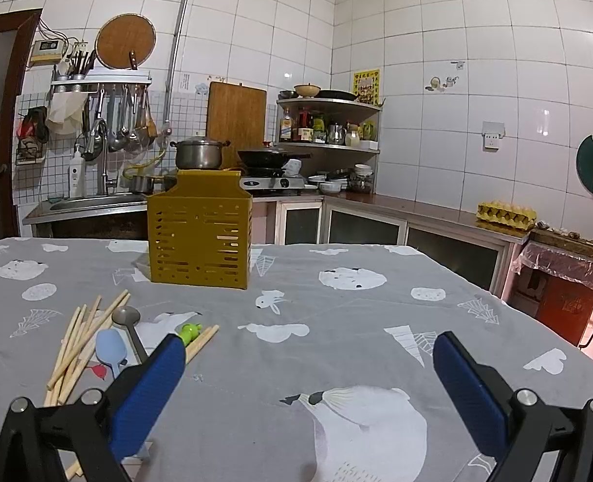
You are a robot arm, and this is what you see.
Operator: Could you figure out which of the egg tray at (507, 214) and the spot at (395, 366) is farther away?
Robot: egg tray at (507, 214)
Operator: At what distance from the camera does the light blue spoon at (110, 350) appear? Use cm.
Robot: 23.8
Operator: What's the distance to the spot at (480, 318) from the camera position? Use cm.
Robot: 35.1
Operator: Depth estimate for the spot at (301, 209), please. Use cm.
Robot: 164.4
